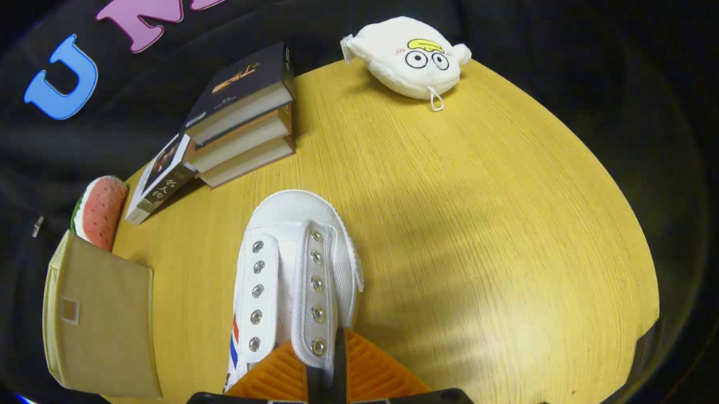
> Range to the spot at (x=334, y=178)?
31 cm
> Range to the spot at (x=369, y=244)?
25 cm
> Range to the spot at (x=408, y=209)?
26 cm
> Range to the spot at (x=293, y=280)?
13 cm
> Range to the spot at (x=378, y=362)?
10 cm
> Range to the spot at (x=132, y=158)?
63 cm
